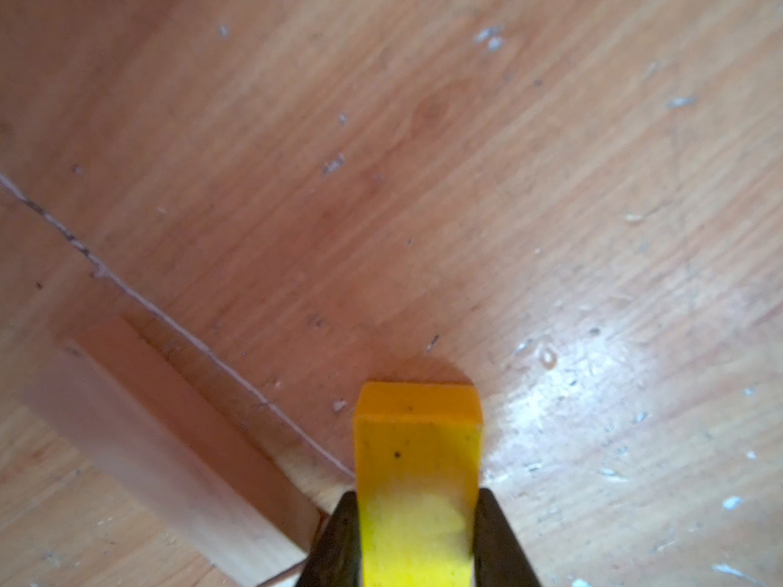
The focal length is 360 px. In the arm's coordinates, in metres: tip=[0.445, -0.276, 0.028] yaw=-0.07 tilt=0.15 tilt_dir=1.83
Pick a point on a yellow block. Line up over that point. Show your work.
Yellow block: pixel (418, 456)
Where the gripper would land: (419, 507)
Error right in the picture ~ 0.000 m
Error up in the picture ~ 0.023 m
Picture right, in the arm's axes = (cos(yaw), sin(yaw)) = (cos(-0.07), sin(-0.07)) = (0.998, -0.070)
Picture up, in the arm's axes = (-sin(yaw), cos(yaw)) = (0.070, 0.998)
Move = error right * picture right + error up * picture up = 0.000 * (0.998, -0.070) + 0.023 * (0.070, 0.998) = (0.002, 0.023) m
Goal = tip + move = (0.445, -0.276) + (0.002, 0.023) = (0.447, -0.253) m
Length of the move = sqrt(0.002**2 + 0.023**2) = 0.023 m
Lined up before moving (within 0.02 m)? 0.023 >= 0.02, so no
